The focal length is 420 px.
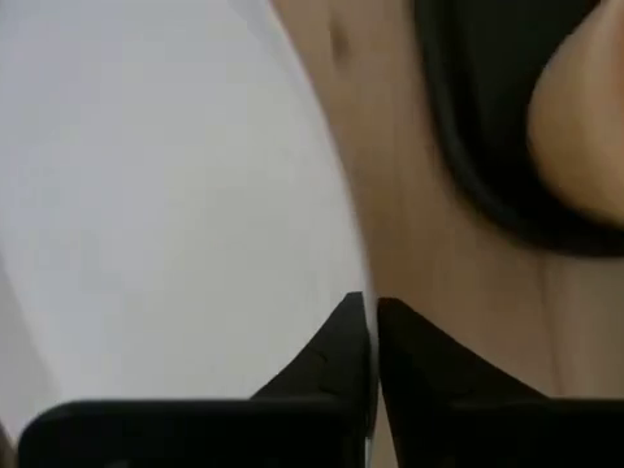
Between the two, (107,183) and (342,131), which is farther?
(342,131)

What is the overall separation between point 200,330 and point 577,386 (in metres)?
0.191

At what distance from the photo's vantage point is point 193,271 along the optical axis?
0.524ft

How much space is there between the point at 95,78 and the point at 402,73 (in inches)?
5.53

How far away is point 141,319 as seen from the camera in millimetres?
176

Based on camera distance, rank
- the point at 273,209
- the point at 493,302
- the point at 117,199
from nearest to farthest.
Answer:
the point at 273,209 → the point at 117,199 → the point at 493,302

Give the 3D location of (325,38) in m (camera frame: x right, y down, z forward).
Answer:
(0.007, -0.104, 0.224)

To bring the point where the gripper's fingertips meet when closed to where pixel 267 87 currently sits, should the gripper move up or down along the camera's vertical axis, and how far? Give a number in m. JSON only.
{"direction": "up", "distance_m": 0.065}

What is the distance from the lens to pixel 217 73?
0.136 metres

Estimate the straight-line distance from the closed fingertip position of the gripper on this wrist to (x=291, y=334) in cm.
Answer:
4.0

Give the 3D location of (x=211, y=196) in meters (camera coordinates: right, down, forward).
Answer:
(-0.035, -0.013, 0.149)

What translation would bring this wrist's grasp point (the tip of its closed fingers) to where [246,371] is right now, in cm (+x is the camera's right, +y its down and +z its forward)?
(-3.9, 2.9, 4.2)

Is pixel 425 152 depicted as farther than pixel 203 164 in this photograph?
Yes

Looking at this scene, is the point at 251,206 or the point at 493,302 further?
the point at 493,302

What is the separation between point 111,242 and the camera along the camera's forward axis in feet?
0.585

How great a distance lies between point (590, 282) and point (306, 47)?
0.190m

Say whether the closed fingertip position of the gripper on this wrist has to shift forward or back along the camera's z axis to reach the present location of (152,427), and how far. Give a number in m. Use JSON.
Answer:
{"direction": "back", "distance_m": 0.073}

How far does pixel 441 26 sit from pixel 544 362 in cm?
17.6

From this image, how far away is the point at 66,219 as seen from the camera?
0.185 m

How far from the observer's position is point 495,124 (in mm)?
203

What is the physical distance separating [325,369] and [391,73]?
188mm

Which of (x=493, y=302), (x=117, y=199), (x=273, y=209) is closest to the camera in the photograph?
(x=273, y=209)

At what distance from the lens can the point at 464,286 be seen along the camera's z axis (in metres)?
0.219

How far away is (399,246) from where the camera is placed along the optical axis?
0.225 meters

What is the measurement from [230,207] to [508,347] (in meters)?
0.164

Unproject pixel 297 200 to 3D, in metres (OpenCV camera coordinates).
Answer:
(-0.005, -0.010, 0.133)

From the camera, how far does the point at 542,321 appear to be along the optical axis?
209 mm
